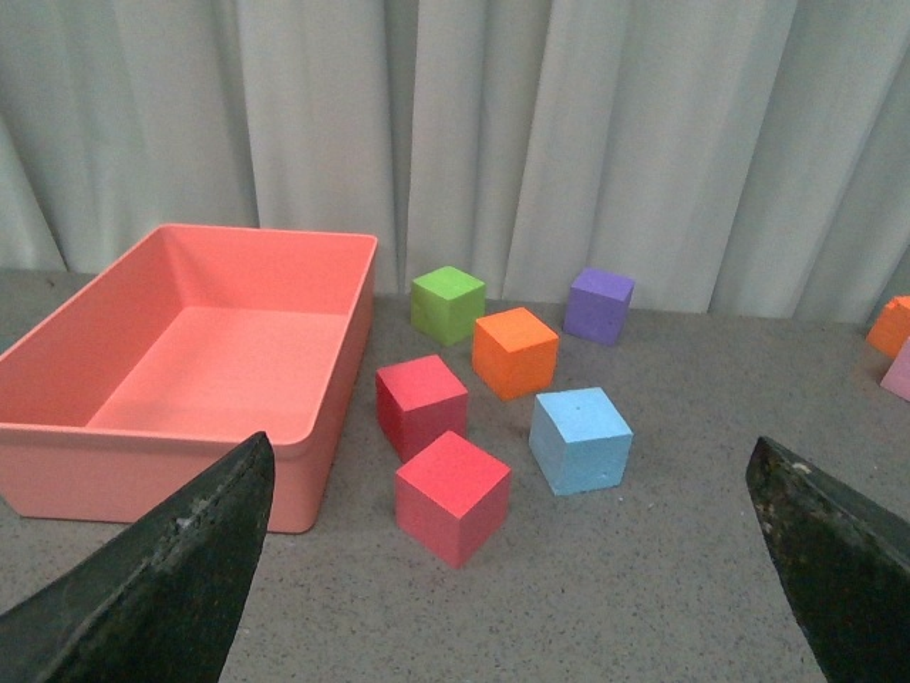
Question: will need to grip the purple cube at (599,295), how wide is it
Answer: 6.5 centimetres

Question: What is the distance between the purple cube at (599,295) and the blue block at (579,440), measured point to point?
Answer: 24.5 centimetres

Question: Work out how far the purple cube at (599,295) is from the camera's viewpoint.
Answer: 63.0 centimetres

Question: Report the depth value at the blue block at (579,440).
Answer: 43.2 centimetres

